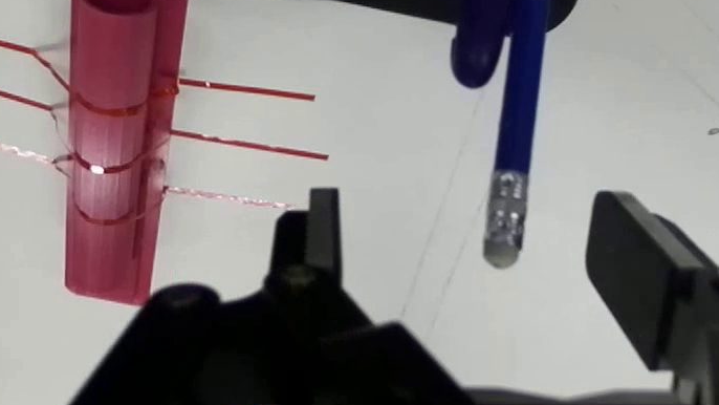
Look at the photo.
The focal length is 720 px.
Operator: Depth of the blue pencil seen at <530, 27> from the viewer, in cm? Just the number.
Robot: 14.5
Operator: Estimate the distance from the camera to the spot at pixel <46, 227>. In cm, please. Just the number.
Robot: 34.9
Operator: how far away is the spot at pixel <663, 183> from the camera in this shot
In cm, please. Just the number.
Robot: 32.6
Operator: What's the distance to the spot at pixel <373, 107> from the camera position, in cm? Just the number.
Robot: 30.1
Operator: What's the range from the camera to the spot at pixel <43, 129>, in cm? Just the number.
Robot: 31.0
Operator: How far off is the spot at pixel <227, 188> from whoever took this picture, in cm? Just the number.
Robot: 33.1
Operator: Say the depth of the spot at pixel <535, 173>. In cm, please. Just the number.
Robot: 32.3
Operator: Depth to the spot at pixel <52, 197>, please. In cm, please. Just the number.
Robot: 33.7
